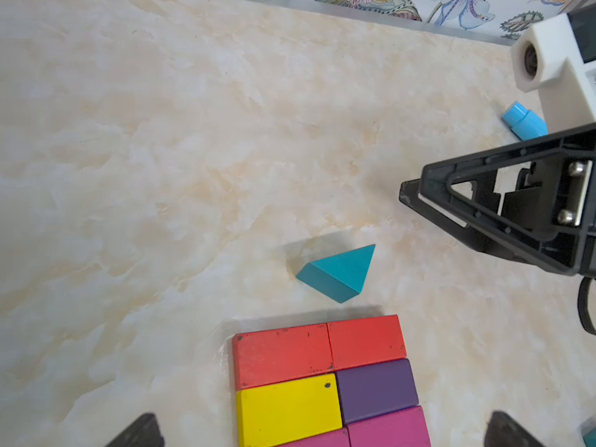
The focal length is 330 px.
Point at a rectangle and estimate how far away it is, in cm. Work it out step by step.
Location: (293, 406)
Edges: (237, 423), (339, 404)
Apparent span = √((339 - 237)² + (423 - 404)²) = 104 px
True span ≈ 6.1 cm
Distance from the camera = focal length · true span / apparent span = 330 · 6.1 / 104 = 19.4 cm
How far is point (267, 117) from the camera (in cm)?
28.6
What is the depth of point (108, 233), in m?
0.200
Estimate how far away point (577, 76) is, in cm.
18.7
